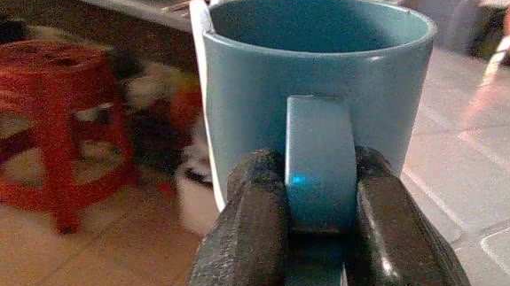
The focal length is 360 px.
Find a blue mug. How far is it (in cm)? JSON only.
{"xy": [310, 77], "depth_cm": 8.8}
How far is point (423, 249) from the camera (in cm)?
6.0
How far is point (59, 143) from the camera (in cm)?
92.7
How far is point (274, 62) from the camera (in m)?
0.088
